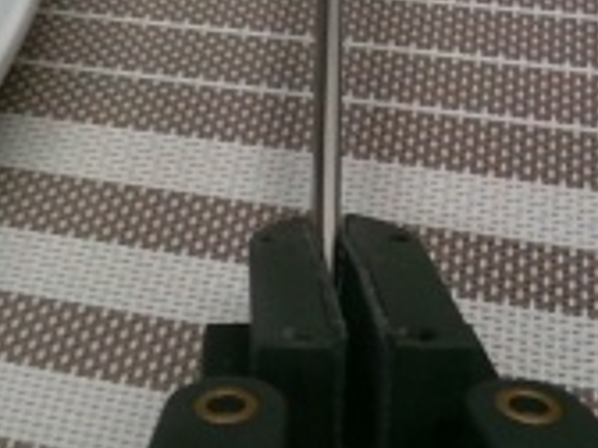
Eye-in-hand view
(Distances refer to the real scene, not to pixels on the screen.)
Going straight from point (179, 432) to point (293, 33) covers 9.7 cm.
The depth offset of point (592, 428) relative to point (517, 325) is -5.0 cm.
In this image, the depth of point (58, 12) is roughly 15.1 cm.
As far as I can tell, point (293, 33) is 14.6 cm from the camera.
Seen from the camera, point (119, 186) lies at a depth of 13.2 cm.
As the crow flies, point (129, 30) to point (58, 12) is 1.6 cm.
